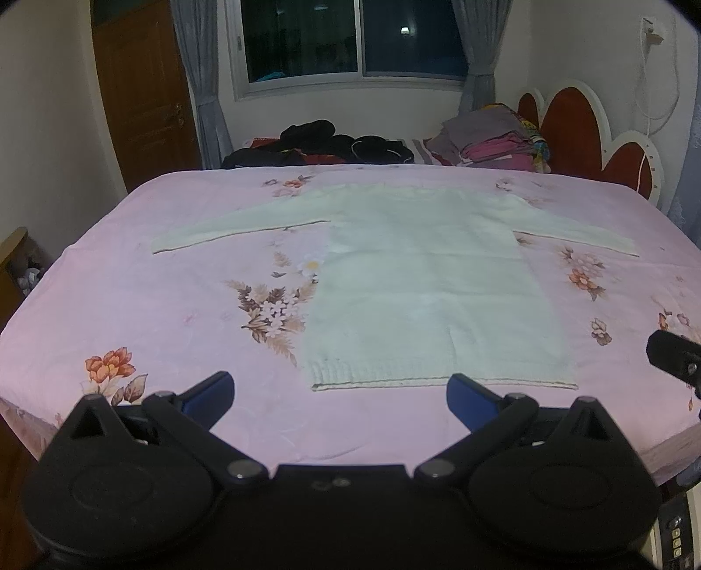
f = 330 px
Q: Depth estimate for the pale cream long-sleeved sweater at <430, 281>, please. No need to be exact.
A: 50 cm.
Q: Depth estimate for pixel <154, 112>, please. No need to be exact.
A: 188 cm.
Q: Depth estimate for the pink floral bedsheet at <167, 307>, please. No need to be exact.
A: 46 cm.
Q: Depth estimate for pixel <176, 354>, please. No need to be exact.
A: 39 cm.
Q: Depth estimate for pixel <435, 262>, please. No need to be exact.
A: 53 cm.
